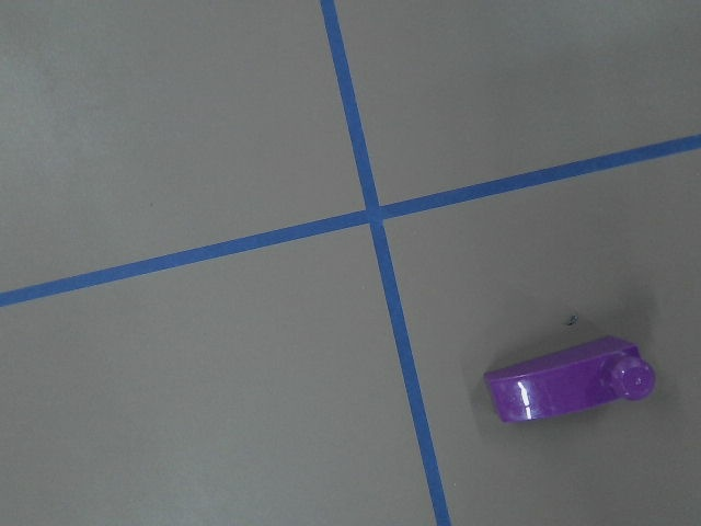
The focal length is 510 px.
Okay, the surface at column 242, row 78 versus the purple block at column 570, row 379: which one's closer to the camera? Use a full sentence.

From the camera's viewpoint, the closer of the surface at column 242, row 78 and the purple block at column 570, row 379 is the purple block at column 570, row 379.

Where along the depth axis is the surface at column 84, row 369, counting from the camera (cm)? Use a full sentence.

From the viewpoint of this photo, the surface at column 84, row 369 is 39.3 cm away.

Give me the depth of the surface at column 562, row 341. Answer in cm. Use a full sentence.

The range from the camera to the surface at column 562, row 341 is 37.4 cm.

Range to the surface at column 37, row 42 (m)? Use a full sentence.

The camera sees the surface at column 37, row 42 at a depth of 0.406 m.

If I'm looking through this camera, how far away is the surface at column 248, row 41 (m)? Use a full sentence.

In camera coordinates, the surface at column 248, row 41 has a depth of 0.397 m.

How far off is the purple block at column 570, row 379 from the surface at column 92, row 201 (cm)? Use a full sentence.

The 3D distance between the surface at column 92, row 201 and the purple block at column 570, row 379 comes to 37.5 cm.

